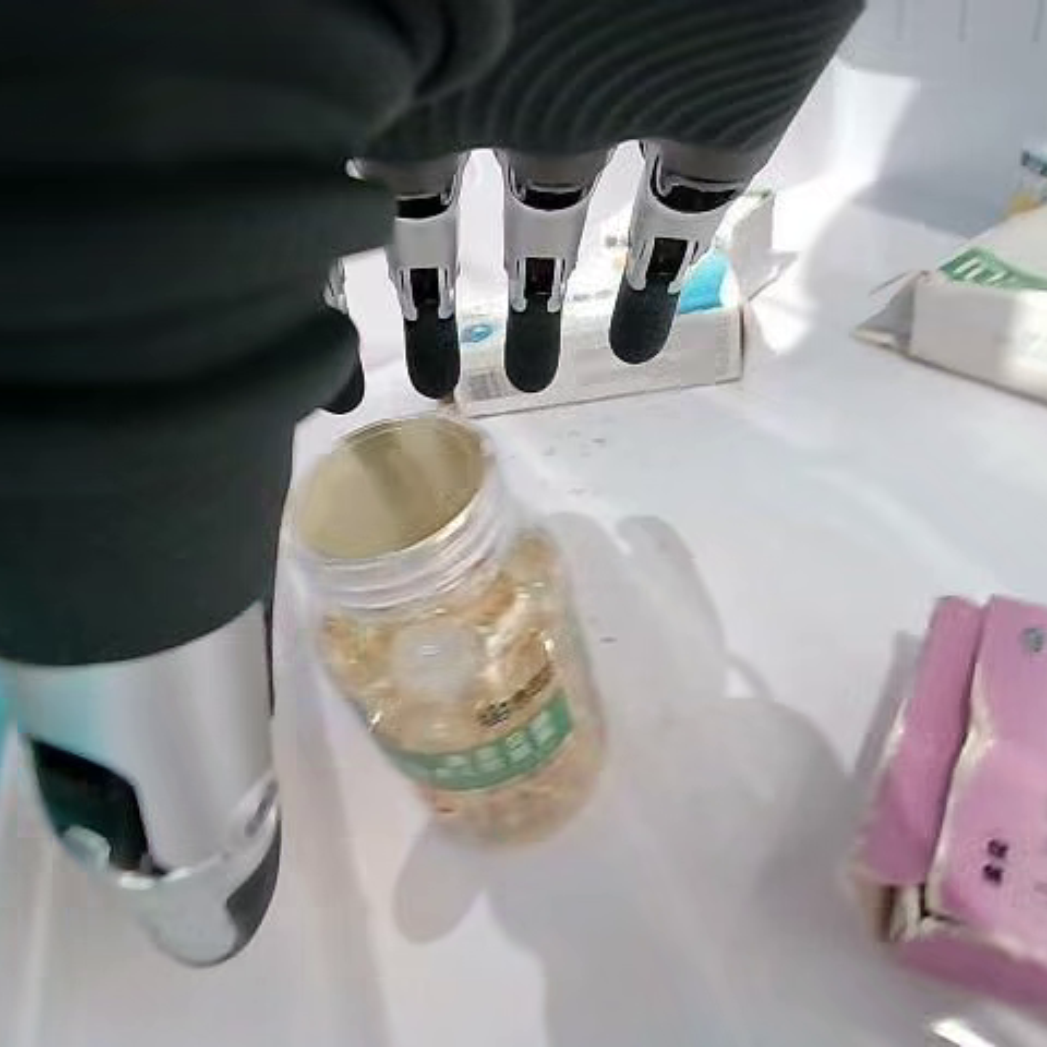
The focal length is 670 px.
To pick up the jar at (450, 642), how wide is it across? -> roughly 5.1 centimetres
